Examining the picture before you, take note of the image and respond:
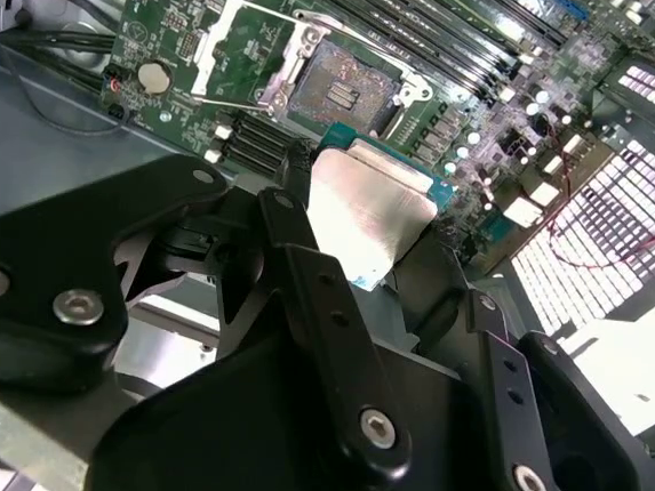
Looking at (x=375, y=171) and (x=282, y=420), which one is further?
(x=375, y=171)

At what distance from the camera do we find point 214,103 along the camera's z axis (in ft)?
0.997

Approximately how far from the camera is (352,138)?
5.35 inches

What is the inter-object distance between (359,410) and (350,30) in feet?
0.865

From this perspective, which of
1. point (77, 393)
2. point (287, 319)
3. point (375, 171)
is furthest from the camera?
point (375, 171)

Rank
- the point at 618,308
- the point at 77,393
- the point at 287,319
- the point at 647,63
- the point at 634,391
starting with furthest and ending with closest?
the point at 634,391, the point at 647,63, the point at 618,308, the point at 287,319, the point at 77,393

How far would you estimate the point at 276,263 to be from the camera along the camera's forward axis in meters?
0.090

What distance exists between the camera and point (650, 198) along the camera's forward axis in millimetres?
249

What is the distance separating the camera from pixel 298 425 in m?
0.066

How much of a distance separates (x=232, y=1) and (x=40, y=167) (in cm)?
13.8

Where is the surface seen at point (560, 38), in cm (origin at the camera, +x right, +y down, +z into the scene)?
(14.0, -12.4, 26.7)

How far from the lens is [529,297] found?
0.301m

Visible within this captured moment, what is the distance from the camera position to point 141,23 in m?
0.278

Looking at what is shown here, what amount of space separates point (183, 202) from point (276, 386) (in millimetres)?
43

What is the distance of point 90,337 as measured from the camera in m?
0.059

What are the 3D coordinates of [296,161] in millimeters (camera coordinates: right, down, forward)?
(-9, -25, 134)

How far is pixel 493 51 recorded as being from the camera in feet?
0.915

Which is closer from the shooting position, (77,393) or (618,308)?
(77,393)

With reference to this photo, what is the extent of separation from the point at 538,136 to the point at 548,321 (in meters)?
0.128

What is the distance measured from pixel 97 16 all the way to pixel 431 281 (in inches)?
11.05

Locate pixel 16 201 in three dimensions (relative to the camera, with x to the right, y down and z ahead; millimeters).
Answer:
(-154, -22, 223)

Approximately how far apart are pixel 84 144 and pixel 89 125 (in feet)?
0.079

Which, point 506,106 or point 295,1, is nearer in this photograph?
point 295,1
